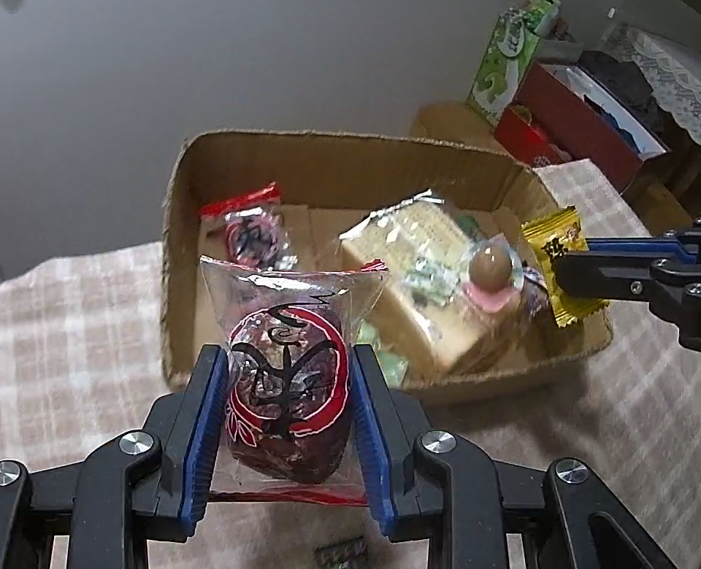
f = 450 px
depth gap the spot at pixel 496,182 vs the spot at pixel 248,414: 22.8cm
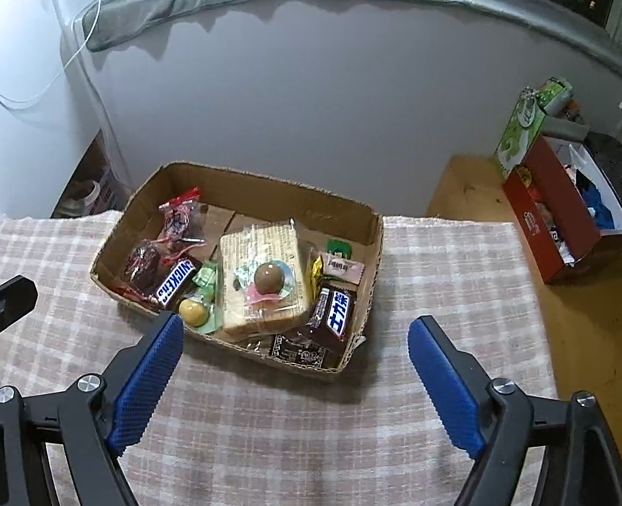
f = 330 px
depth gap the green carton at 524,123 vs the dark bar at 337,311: 36.2cm
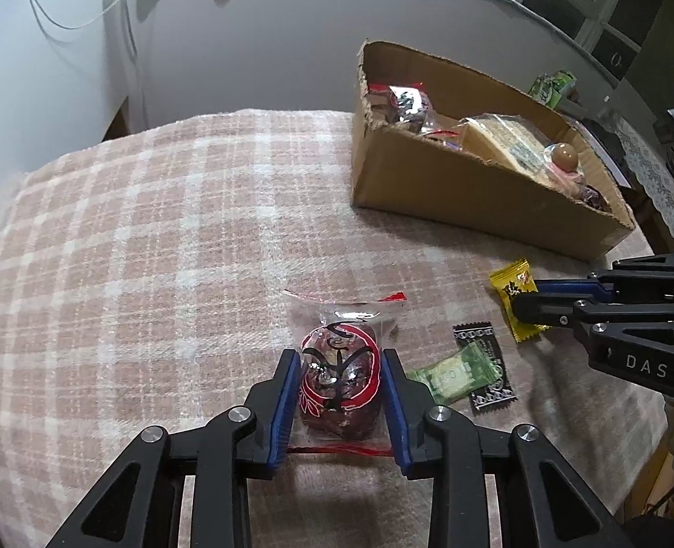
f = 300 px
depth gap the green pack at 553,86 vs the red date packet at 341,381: 45.8cm
